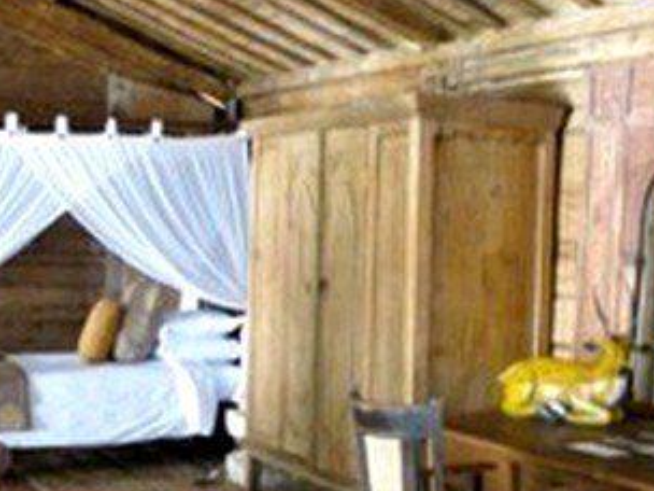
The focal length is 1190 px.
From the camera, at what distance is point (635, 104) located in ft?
14.5

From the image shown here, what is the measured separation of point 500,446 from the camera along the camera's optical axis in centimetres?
369

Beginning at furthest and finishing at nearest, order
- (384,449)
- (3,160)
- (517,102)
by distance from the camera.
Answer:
1. (3,160)
2. (517,102)
3. (384,449)

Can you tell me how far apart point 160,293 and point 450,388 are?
102 inches

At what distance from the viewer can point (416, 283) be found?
4599mm

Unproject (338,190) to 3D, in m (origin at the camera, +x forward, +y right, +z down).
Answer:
(5.15, 0.05, -0.23)

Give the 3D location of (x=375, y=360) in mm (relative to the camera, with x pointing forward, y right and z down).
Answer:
(4885, 198, 473)

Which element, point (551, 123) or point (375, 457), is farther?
point (551, 123)

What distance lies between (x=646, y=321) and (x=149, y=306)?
127 inches

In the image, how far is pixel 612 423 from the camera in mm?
4056

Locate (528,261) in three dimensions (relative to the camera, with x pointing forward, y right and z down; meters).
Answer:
(4.88, 0.81, 0.07)

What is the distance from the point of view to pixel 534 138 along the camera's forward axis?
4.84 m

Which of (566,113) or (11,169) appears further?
(11,169)

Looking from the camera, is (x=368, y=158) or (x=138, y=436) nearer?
(x=368, y=158)

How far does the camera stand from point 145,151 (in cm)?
668

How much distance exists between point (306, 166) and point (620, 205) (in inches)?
59.1

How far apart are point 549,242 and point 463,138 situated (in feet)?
1.91

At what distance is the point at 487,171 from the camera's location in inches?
187

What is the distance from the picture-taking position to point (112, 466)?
653cm

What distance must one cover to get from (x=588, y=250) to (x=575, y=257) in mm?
120

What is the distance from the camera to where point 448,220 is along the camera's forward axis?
466cm

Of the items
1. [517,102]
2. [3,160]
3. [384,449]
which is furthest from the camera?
[3,160]

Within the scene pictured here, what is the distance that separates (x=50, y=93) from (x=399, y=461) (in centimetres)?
492
